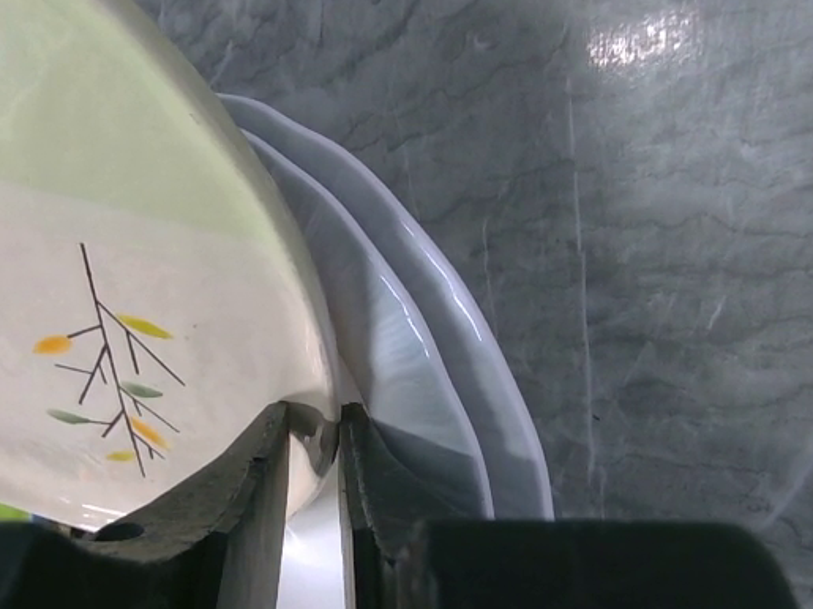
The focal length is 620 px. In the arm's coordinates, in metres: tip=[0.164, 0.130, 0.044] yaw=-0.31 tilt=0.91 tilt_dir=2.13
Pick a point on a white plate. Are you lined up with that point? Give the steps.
White plate: pixel (471, 352)
Spot straight below the gripper: (312, 414)
Error right in the picture: about 0.032 m
Error up in the picture: about 0.020 m
Picture right, in the arm's axes = (cos(yaw), sin(yaw)) = (cos(-0.31), sin(-0.31)) = (0.952, -0.305)
Picture up, in the arm's axes = (-sin(yaw), cos(yaw)) = (0.305, 0.952)
Move = error right * picture right + error up * picture up = 0.032 * (0.952, -0.305) + 0.020 * (0.305, 0.952) = (0.037, 0.009) m
Target = tip + move = (0.164, 0.130) + (0.037, 0.009) = (0.201, 0.139) m
Distance to move = sqrt(0.037^2 + 0.009^2) = 0.038 m
Lined up (within 0.02 m)? 0.038 >= 0.02, so no
